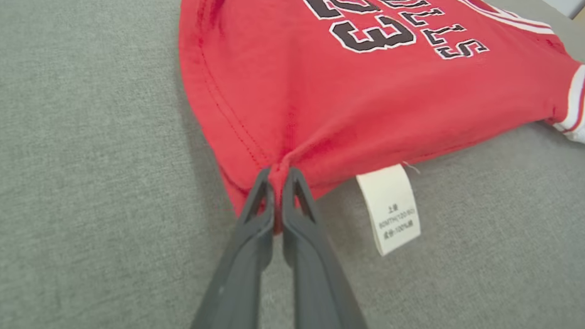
The image puts the spot at (x=65, y=304) at a depth of 4 inches.
Of the spot at (x=90, y=207) and the spot at (x=253, y=29), the shallower in depth is the spot at (x=90, y=207).
The z-distance from the camera to the spot at (x=363, y=226) is 6 inches.
In terms of distance to the camera, between the spot at (x=542, y=277) and the spot at (x=137, y=107) the larger belongs to the spot at (x=542, y=277).
